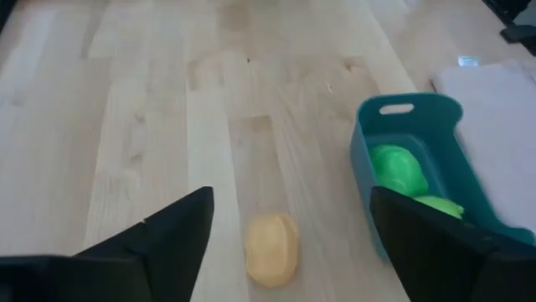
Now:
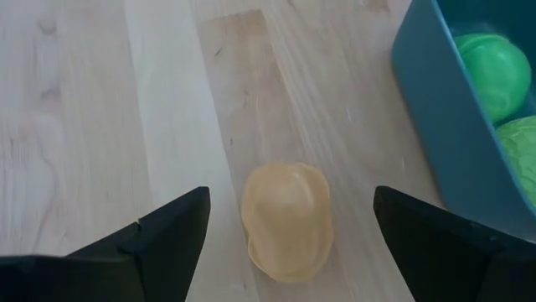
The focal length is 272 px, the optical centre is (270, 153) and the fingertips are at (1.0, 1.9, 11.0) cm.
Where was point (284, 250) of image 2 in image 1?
[266, 263]
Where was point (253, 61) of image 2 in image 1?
[261, 147]
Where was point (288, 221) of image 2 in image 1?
[270, 246]
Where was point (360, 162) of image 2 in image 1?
[323, 216]
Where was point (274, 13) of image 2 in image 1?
[278, 118]
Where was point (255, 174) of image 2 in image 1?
[254, 219]
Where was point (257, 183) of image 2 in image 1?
[255, 223]
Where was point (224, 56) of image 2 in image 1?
[244, 143]
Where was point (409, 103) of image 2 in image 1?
[357, 181]
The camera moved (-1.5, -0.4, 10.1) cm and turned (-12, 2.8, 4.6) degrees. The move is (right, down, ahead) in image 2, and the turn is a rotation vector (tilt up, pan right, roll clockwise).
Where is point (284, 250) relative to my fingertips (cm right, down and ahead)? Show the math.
Match in image 1: (266, 263)
Lens distortion: small
Without the rotation = (266, 263) rotated by (12, -2.8, -4.6) degrees = (259, 202)
Disparity in y = 202 - 250 = -48 px
Pixels from centre = 202 - 153 = 49 px
Depth = (focal length * move down - pixels from centre * move ahead) / disparity = (272 * (-0.4) - 49 * 10.1) / (-48) = (-108.8 - 494.9) / (-48) = -603.7 / (-48) = 12.6 cm
Right of the camera = (x - centre x) * depth / focal length = (284 - 270) * 12.6 / 272 = 0.6 cm
Down from the camera = (y - centre y) * depth / focal length = (250 - 153) * 12.6 / 272 = 4.5 cm
From the fingertips = (right, down, depth) - fingertips = (0.6, 4.5, 12.6) - (1.0, 1.9, 11.0) = (-0.4, 2.6, 1.6) cm
Between the fingers? no
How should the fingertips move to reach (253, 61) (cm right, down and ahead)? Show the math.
Match in image 1: (261, 147)
Lens distortion: small
Without the rotation = (261, 147) rotated by (12, -2.8, -4.6) degrees = (244, 90)
Disparity in y = 90 - 61 = 29 px
Pixels from centre = 90 - 153 = -63 px
Depth = (focal length * move down - pixels from centre * move ahead) / disparity = (272 * (-0.4) - (-63) * 10.1) / 29 = (-108.8 - (-636.3)) / 29 = 527.5 / 29 = 18.2 cm
Right of the camera = (x - centre x) * depth / focal length = (253 - 270) * 18.2 / 272 = -1.1 cm
Down from the camera = (y - centre y) * depth / focal length = (61 - 153) * 18.2 / 272 = -6.2 cm
From the fingertips = (right, down, depth) - fingertips = (-1.1, -6.2, 18.2) - (1.0, 1.9, 11.0) = (-2.1, -8.1, 7.2) cm
Between the fingers? no
